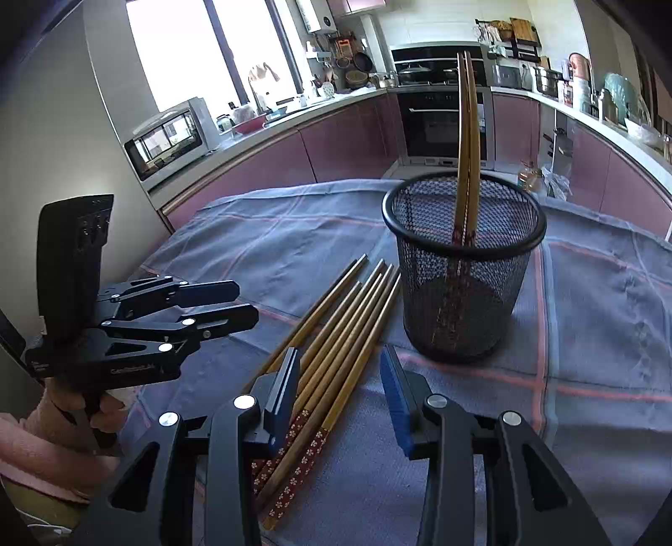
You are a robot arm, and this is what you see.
At what distance from the camera does the loose chopsticks at [336, 332] appear?
around 20 cm
Which one is less deep in the scene, point [295, 360] or point [276, 345]?
point [295, 360]
Point [396, 160] — depth?
around 220 cm
Seen from the camera, which is farther off, point [258, 452] or point [489, 319]?
point [489, 319]
What's the camera depth reading for point [376, 228]?
around 29 cm
